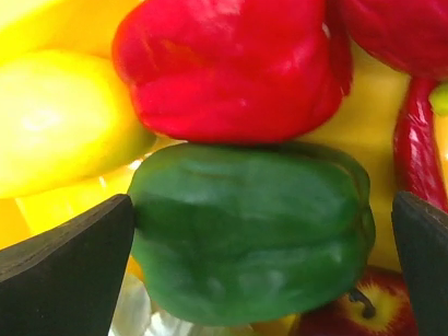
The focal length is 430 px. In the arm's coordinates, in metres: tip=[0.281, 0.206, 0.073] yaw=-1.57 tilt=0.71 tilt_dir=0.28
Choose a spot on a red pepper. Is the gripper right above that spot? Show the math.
Red pepper: at (233, 55)
Going straight down, the gripper lands at: (264, 202)
Error right in the picture: about -0.006 m
Error up in the picture: about 0.050 m
Picture right, in the arm's axes = (cos(yaw), sin(yaw)) = (cos(-1.57), sin(-1.57)) = (0.001, -1.000)
Picture up, in the arm's axes = (-sin(yaw), cos(yaw)) = (1.000, 0.001)
Move = error right * picture right + error up * picture up = -0.006 * (0.001, -1.000) + 0.050 * (1.000, 0.001) = (0.050, 0.006) m
Target = tip + move = (0.281, 0.206) + (0.050, 0.006) = (0.331, 0.212) m
Distance to move = sqrt(0.050^2 + 0.006^2) = 0.050 m
Lined up (within 0.02 m)? 0.050 >= 0.02, so no
